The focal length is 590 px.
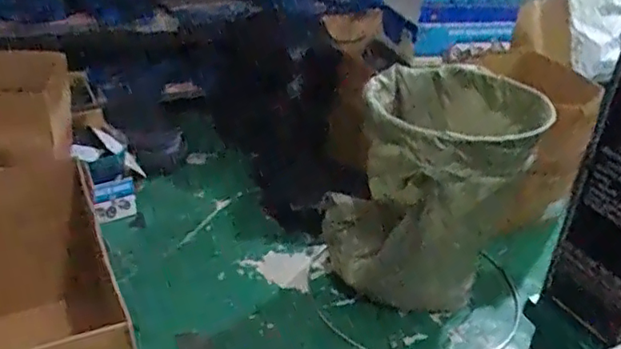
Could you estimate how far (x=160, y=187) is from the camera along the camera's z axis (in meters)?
2.320

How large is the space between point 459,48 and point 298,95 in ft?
2.546

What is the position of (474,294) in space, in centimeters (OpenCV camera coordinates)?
(58.2, 42.5, 211.2)

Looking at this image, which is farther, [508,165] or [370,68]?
[370,68]

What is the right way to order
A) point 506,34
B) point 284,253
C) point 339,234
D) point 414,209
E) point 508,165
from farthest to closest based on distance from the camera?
point 506,34, point 284,253, point 339,234, point 414,209, point 508,165

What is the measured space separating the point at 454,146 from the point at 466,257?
0.715m

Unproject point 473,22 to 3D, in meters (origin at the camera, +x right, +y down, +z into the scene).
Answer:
(0.686, -0.642, 2.501)

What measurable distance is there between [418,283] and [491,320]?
31.1 centimetres

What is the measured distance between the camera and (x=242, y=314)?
6.602 feet

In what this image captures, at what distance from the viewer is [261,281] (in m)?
2.087

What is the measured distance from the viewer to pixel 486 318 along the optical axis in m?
2.113

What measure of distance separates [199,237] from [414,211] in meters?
0.934

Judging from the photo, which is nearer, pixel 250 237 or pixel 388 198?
pixel 388 198

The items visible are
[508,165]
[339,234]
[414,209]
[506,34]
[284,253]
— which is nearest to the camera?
[508,165]

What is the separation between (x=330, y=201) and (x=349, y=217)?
0.296ft

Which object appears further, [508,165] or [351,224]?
[351,224]

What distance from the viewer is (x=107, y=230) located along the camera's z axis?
2219 millimetres

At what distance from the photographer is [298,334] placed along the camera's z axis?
194.2cm

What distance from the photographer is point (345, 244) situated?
79.76 inches

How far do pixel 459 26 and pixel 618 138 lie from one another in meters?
2.083

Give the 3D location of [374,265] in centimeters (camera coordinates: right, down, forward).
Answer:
(21.5, 30.7, 200.9)

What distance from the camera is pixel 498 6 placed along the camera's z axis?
2.466 meters

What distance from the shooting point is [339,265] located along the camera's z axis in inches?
81.52
